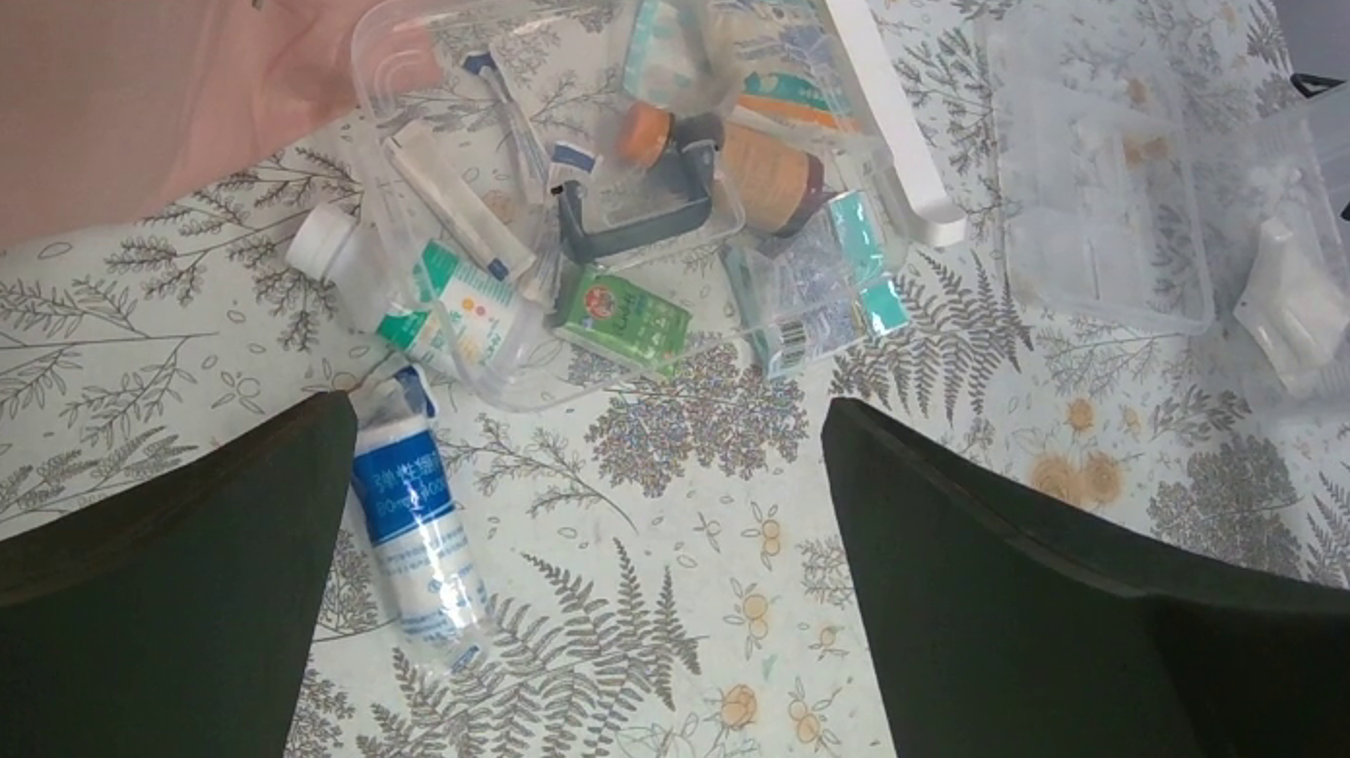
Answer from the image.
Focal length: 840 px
Tell me the width of the green packet at [619, 320] in the real world.
A. 0.019 m
B. 0.035 m
-> B.
Please, the length of the green packet at [619, 320]?
A. 0.041 m
B. 0.061 m
C. 0.019 m
D. 0.028 m
-> B.
what depth is the white bottle at [334, 252] at
A. 0.078 m
B. 0.159 m
C. 0.324 m
-> C.
Estimate depth: the green packet at [619, 320].
A. 0.090 m
B. 0.376 m
C. 0.184 m
D. 0.770 m
-> B.
